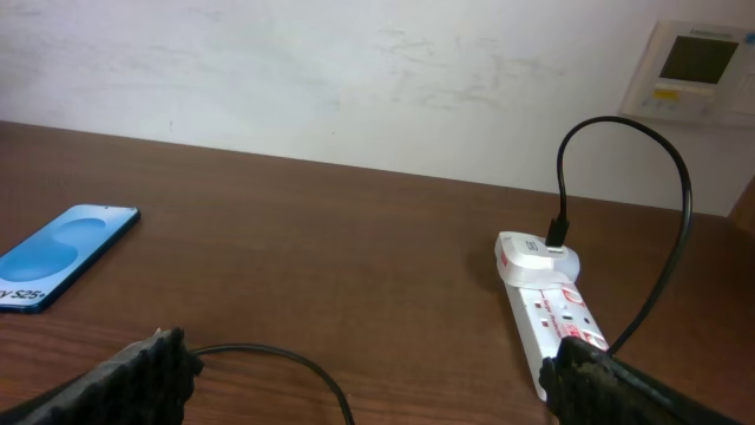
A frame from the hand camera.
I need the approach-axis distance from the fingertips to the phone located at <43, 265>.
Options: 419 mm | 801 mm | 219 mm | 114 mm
219 mm

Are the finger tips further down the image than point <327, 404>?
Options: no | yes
no

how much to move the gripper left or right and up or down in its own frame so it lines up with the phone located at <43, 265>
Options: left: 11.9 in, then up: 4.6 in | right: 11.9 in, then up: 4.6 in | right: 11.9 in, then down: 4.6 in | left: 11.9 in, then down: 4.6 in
left: 11.9 in, then down: 4.6 in

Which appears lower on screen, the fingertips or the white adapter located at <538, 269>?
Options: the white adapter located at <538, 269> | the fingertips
the fingertips

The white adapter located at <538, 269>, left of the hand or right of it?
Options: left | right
right

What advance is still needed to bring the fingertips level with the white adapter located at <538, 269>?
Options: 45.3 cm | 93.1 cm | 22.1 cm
22.1 cm

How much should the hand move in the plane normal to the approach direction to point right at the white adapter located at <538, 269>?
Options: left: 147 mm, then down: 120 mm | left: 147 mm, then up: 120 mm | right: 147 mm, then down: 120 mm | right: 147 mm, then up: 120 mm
right: 147 mm, then down: 120 mm

